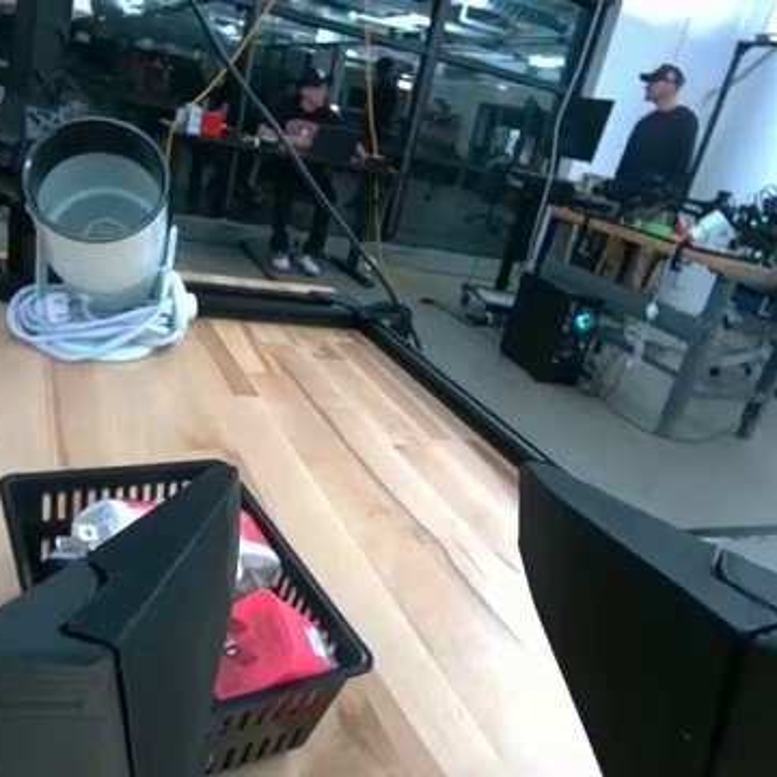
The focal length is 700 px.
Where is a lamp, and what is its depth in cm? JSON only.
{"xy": [117, 311], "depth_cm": 61.9}
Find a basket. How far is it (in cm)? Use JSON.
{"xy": [266, 721], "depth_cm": 25.4}
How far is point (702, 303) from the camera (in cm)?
315.3
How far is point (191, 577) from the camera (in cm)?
8.0
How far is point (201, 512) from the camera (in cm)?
8.8
